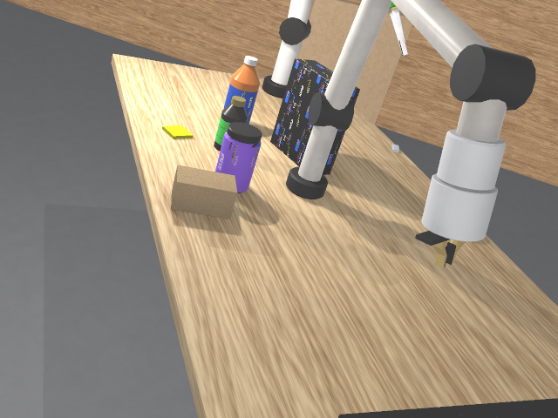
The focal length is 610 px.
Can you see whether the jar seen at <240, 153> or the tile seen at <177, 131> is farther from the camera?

tile

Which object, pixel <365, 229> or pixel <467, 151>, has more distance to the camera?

pixel <365, 229>

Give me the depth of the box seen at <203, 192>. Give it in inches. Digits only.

41.6

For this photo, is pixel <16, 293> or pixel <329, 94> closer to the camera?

pixel <329, 94>

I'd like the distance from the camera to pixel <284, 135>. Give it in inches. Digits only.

55.4

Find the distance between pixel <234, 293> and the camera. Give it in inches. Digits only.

35.8

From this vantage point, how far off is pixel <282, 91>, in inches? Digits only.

68.7

